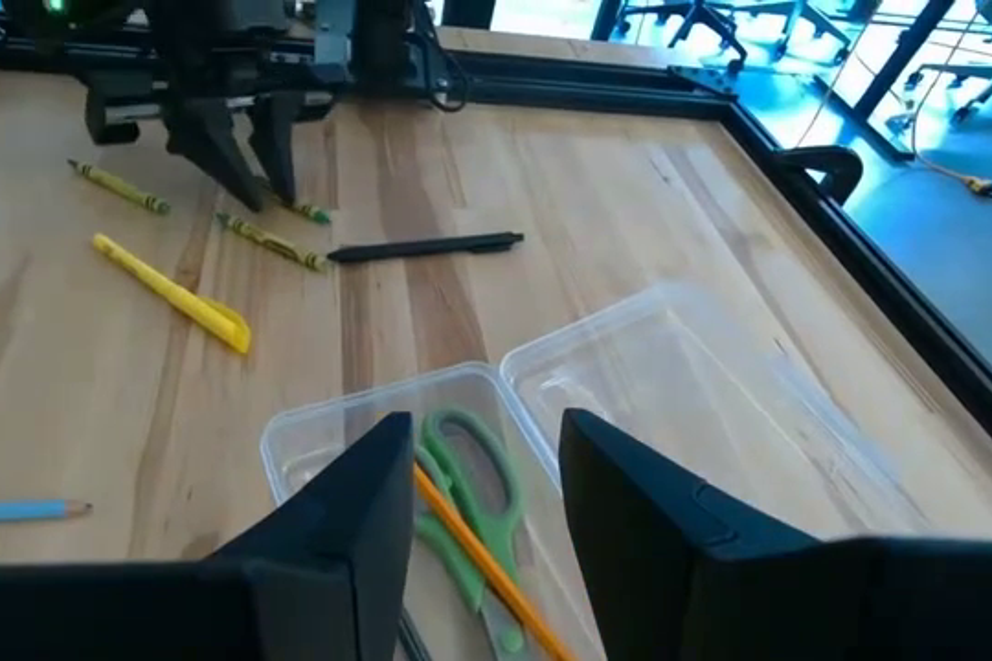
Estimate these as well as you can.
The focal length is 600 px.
Q1. To put the light blue pencil at (22, 511) dead centre, is aiming the camera a bit more to the right the correct fix?
A1. No.

Q2. Starting from the middle of the photo, should the arm slide right or left to avoid the yellow highlighter at (223, 322)?
A2. Right.

Q3. In the camera's view, would moving the gripper a little to the right bring it sideways nearer to the light blue pencil at (22, 511)?
A3. No.

Q4. Does `assert z(the dark pen at (496, 241)) <= z(the green-handled scissors at (493, 524))` pass, with z the distance along the camera's optical axis?
A4. No.

Q5. In a horizontally flipped copy of this photo, is the yellow highlighter at (223, 322) to the right or left of the dark pen at (496, 241)?
A5. Right.

Q6. If the image were displayed upside down on a monitor, which of the yellow highlighter at (223, 322) or the light blue pencil at (22, 511) would a viewer see further down the screen?
A6. The yellow highlighter.

